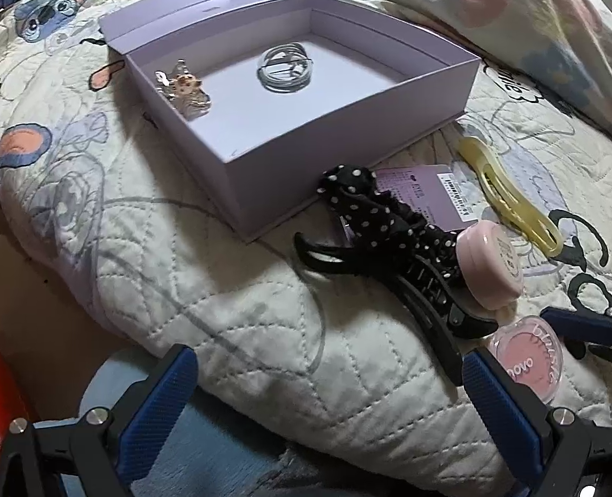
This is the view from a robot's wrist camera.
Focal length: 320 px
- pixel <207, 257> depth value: 0.17 m
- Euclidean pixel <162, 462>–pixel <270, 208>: 0.15 m
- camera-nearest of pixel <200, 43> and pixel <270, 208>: pixel <270, 208>
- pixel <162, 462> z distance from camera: 0.14 m
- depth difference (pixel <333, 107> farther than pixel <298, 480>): 0.10 m
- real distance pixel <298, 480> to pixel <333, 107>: 0.26 m
